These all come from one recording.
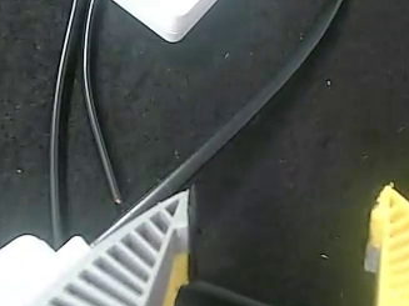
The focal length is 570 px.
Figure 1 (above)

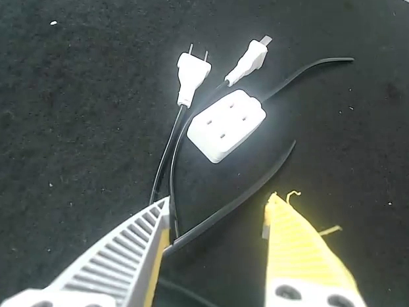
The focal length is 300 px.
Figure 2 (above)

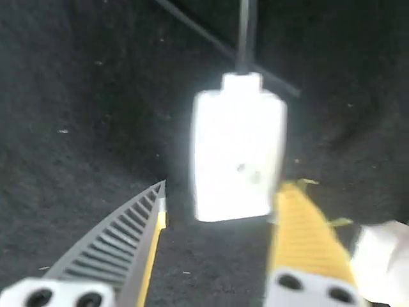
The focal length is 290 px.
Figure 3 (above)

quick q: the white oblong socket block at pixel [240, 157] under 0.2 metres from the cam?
Yes.
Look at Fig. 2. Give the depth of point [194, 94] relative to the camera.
0.212 metres.
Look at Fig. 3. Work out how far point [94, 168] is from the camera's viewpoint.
0.115 metres.
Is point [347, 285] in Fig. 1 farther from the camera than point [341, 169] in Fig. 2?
No.
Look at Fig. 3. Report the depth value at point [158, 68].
0.102 metres.
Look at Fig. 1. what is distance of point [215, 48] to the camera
0.184 metres.
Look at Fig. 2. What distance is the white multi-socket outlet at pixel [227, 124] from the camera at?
0.187 metres.
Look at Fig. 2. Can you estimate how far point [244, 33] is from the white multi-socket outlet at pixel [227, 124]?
0.109 metres.
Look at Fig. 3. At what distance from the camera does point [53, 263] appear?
0.133 metres.
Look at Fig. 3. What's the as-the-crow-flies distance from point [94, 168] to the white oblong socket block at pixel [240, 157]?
0.058 metres.
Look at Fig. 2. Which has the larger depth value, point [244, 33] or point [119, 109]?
Point [244, 33].
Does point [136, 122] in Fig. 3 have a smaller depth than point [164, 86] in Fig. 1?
Yes.
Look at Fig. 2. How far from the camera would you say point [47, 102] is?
0.185 metres.
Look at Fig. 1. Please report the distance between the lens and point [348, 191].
0.174 metres.
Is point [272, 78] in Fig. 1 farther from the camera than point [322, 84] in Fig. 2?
No.
